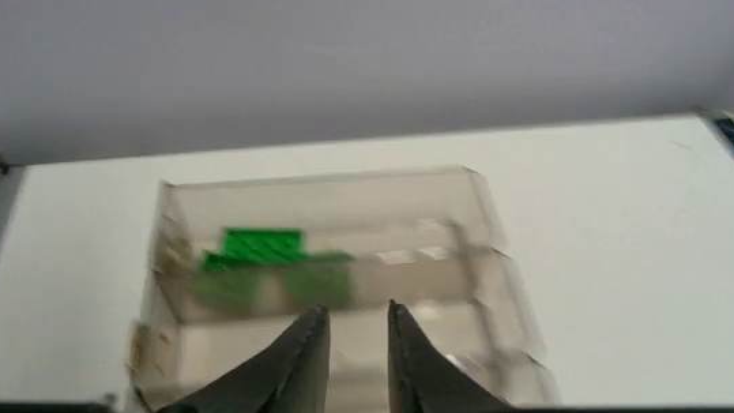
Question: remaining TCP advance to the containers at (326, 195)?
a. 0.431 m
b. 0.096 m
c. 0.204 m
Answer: c. 0.204 m

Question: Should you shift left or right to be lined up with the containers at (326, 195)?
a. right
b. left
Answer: b. left

